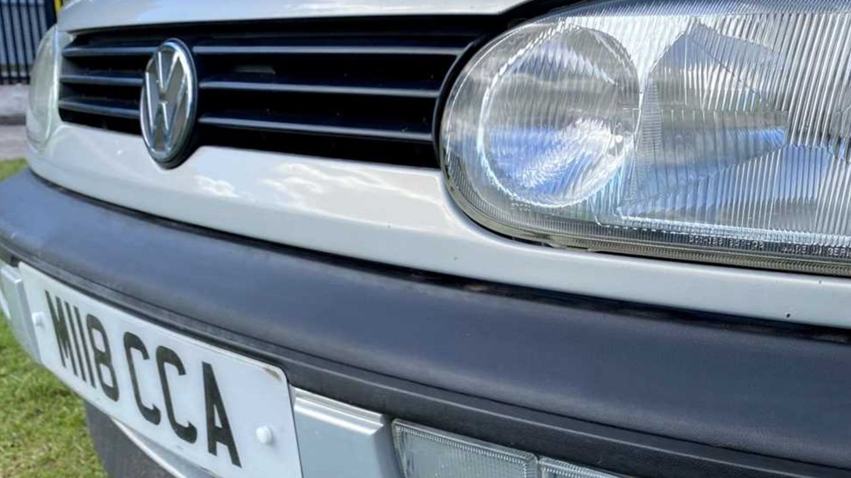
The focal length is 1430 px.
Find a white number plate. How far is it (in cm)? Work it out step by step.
Position in the image: (172, 390)
Endpoints: (21, 272), (300, 468)
Apparent size = √((300 - 21)² + (468 - 272)²) = 341 px
Actual size ≈ 29.1 cm
Depth = focal length × actual size / apparent size = 1430 × 29.1 / 341 = 122.0 cm
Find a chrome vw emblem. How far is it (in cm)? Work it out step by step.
Position in the image: (168, 103)
Endpoints: (165, 166), (172, 41)
Apparent size = √((172 - 165)² + (166 - 41)²) = 125 px
Actual size ≈ 11.4 cm
Depth = focal length × actual size / apparent size = 1430 × 11.4 / 125 = 130.4 cm
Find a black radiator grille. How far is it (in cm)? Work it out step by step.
Position in the image: (286, 85)
Endpoints: (62, 81), (443, 85)
Apparent size = √((443 - 62)² + (85 - 81)²) = 381 px
Actual size ≈ 31.7 cm
Depth = focal length × actual size / apparent size = 1430 × 31.7 / 381 = 119.0 cm
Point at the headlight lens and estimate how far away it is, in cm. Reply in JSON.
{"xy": [787, 130], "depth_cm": 96.7}
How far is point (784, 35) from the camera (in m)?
0.965
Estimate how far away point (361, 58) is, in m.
1.145
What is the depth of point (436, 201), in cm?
108.0
